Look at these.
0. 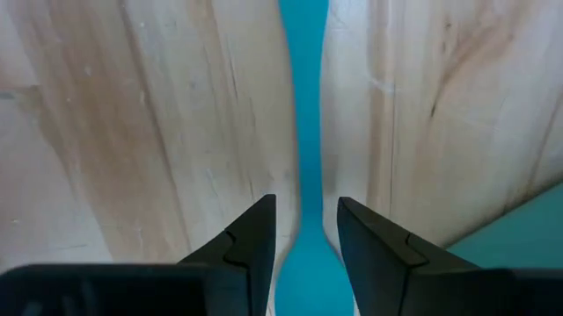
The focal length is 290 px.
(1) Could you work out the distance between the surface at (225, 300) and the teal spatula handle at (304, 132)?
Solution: around 0.074 metres
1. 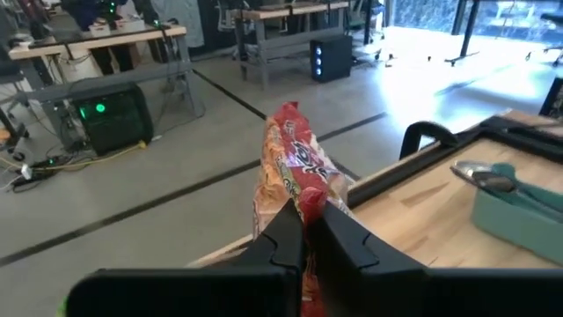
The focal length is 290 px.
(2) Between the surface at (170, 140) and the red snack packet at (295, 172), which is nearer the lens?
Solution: the red snack packet at (295, 172)
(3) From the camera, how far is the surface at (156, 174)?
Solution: around 2.183 metres
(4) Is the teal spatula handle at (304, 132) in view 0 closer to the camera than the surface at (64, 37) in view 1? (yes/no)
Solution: yes
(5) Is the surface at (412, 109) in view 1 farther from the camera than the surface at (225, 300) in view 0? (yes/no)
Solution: yes
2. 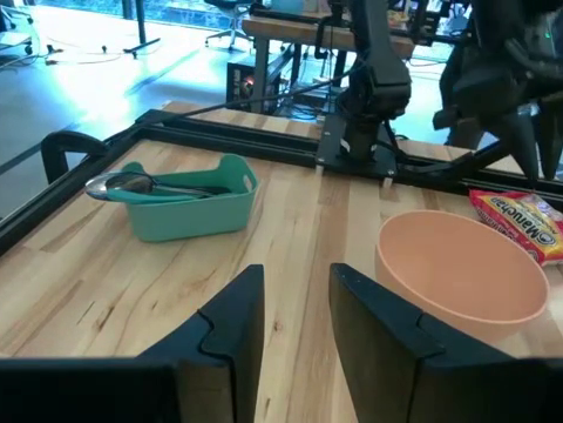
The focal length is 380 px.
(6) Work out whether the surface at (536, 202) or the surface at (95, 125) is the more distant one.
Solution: the surface at (95, 125)
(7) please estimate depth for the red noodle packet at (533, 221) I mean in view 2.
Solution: around 0.485 metres
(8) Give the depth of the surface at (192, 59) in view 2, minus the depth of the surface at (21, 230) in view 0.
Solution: 4.026 metres
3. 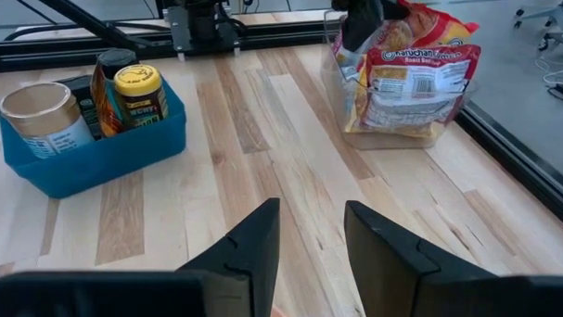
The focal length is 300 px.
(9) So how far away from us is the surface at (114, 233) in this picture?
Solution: around 0.326 metres
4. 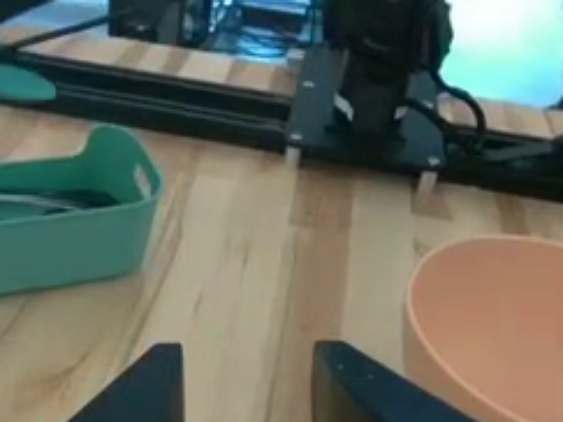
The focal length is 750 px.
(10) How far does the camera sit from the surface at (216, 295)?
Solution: around 0.457 metres
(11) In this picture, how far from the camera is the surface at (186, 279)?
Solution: around 0.466 metres
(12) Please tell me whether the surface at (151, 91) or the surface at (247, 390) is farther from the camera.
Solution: the surface at (151, 91)
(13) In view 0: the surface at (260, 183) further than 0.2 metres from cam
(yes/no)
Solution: no
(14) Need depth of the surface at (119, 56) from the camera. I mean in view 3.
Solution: around 0.371 metres
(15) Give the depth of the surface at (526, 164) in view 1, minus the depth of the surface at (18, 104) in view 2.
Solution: -2.353 metres
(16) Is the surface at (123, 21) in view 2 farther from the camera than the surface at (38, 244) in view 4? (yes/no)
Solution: yes
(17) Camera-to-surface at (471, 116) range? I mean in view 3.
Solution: around 0.486 metres
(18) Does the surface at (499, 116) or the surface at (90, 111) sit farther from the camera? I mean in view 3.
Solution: the surface at (499, 116)
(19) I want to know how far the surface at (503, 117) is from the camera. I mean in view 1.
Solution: around 0.610 metres
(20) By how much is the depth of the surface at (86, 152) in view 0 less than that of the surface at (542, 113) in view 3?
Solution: 2.046 metres
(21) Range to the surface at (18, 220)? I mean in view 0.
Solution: around 0.115 metres
